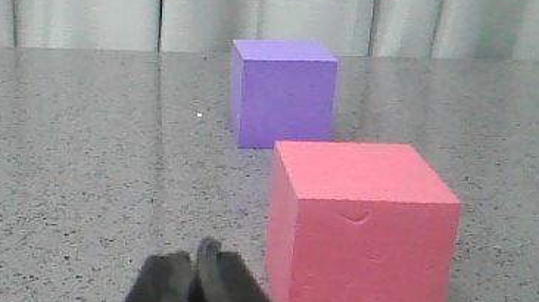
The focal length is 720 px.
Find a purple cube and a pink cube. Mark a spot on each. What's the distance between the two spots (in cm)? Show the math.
Purple cube: at (283, 78), depth: about 45.6 cm
Pink cube: at (361, 214), depth: about 25.9 cm
Offset in the image plane: about 6.4 cm
Depth offset = 45.6 - 25.9 = 19.7 cm
Total distance = sqrt(offset in the image plane^2 + depth offset^2) = sqrt(6.4^2 + 19.7^2) = 20.7 cm
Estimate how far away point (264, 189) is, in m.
0.41
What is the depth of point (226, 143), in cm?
48.0
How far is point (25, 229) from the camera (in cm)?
35.5
